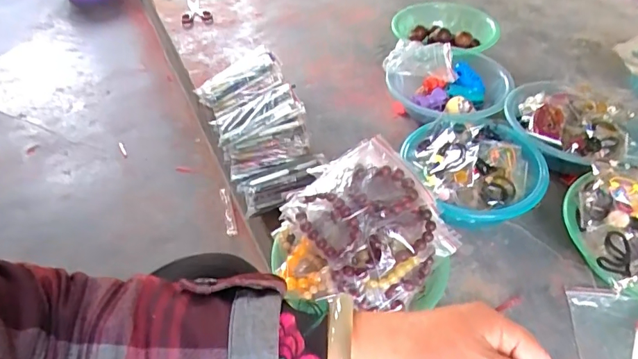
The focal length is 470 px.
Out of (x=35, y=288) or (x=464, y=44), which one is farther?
(x=464, y=44)

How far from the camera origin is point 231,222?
102.3 cm

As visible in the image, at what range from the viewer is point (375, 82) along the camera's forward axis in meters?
1.088

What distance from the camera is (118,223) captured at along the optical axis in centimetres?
108.1

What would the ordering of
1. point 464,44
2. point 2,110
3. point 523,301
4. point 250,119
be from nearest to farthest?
point 523,301 → point 250,119 → point 464,44 → point 2,110

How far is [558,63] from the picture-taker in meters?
1.042

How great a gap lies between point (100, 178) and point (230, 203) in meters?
0.391

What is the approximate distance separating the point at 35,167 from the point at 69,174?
148mm

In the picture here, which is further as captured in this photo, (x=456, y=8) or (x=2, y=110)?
(x=2, y=110)

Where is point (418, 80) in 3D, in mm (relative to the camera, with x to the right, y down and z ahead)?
(198, -198, 939)

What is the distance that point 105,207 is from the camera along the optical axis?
1.100 m

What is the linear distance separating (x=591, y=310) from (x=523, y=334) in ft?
1.455

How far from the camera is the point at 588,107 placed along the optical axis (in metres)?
0.799

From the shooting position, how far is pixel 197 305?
296mm

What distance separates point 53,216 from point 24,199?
123 mm

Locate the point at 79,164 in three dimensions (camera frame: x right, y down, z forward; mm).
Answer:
(-643, -39, 1263)

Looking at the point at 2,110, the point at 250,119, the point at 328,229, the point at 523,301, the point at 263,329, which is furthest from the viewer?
the point at 2,110

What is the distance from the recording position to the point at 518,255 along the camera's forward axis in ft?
2.336

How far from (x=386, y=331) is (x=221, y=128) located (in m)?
0.630

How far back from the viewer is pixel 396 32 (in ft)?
3.552

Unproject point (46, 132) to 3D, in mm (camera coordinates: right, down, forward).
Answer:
(-806, -137, 1390)

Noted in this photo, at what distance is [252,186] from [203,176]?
40.7 cm

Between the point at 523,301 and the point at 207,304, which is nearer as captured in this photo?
the point at 207,304
